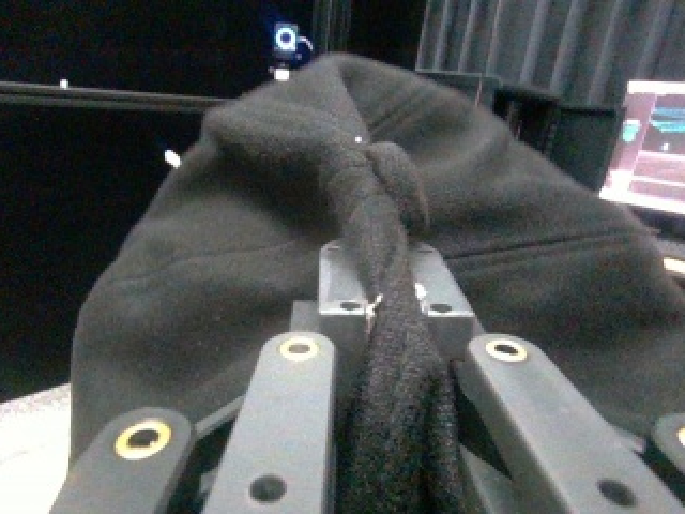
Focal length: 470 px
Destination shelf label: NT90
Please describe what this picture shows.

A two-jawed gripper holds a piece of dark fabric in front of the camera, in a dim room with dark curtains and a lit screen at the right.

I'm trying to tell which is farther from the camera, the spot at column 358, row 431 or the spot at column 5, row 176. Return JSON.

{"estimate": "spot at column 5, row 176"}

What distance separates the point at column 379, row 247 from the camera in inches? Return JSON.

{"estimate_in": 4.0}

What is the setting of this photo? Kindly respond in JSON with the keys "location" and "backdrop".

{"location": "indoors", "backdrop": "dark curtains"}

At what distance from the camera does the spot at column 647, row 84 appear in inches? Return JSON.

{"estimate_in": 53.9}

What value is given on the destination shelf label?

NT90

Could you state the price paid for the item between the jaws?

The photo cannot tell that.

